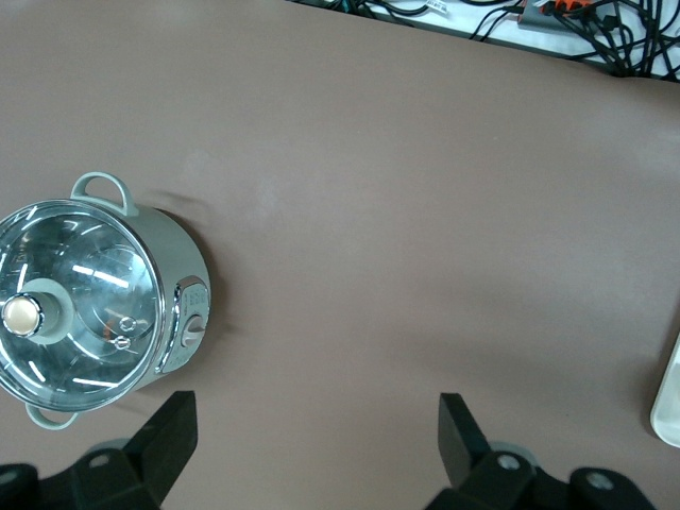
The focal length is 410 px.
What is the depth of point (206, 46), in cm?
56.4
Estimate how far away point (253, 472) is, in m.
0.59
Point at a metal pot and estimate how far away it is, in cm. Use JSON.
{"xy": [104, 284], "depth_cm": 53.3}
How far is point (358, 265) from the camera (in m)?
0.56
